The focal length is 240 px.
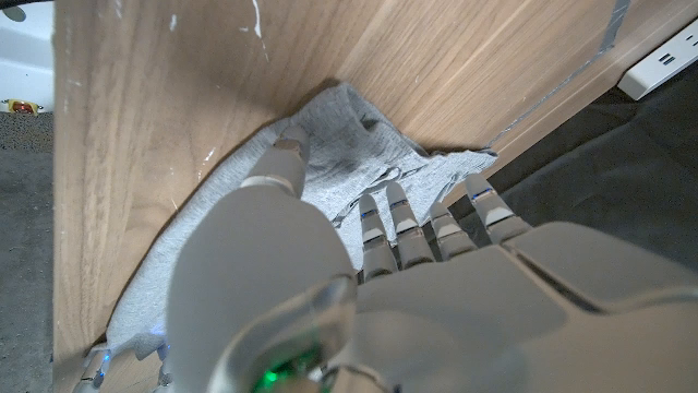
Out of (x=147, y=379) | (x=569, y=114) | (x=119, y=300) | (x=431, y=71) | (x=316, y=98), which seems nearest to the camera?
(x=316, y=98)

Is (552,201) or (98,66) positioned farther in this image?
(552,201)

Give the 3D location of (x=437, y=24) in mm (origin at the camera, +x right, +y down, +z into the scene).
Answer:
(55, -105, 150)

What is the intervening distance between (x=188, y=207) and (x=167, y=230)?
0.091 ft

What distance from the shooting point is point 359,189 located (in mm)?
240

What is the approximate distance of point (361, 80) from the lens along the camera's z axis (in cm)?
15.8

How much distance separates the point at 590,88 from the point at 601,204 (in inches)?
8.64

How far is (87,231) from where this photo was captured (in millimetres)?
152

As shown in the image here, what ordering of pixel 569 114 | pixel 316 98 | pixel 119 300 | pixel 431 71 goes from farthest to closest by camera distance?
1. pixel 569 114
2. pixel 119 300
3. pixel 431 71
4. pixel 316 98

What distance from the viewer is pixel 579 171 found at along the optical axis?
0.52m

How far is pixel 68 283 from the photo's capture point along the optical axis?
0.18 m

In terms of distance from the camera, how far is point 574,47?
26.6cm

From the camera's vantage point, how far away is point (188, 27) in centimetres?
9.4

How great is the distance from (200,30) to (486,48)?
0.665 feet

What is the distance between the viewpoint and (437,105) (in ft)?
0.75

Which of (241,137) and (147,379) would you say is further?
(147,379)

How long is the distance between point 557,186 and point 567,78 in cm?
29.9

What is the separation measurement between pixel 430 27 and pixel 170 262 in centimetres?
25.7

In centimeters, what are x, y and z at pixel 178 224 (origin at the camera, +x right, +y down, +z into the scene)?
(-12.3, 1.1, 17.4)

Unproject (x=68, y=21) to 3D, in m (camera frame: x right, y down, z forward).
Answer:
(-0.091, -0.056, 0.079)

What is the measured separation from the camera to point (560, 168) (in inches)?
21.47

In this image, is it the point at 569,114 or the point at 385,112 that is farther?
the point at 569,114

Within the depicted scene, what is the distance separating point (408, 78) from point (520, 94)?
0.703 feet
